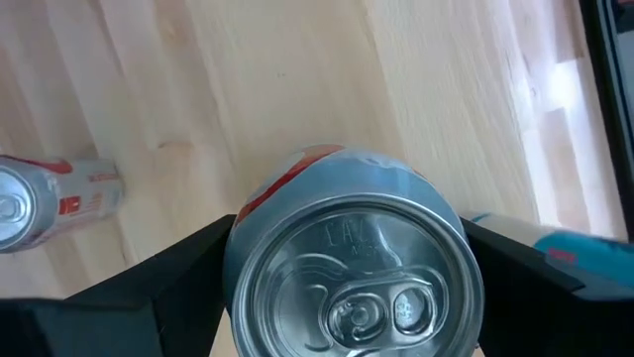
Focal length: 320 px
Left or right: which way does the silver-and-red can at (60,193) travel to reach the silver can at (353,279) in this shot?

Right

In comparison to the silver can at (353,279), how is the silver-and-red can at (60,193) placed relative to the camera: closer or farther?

Farther

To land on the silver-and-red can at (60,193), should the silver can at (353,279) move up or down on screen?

Up

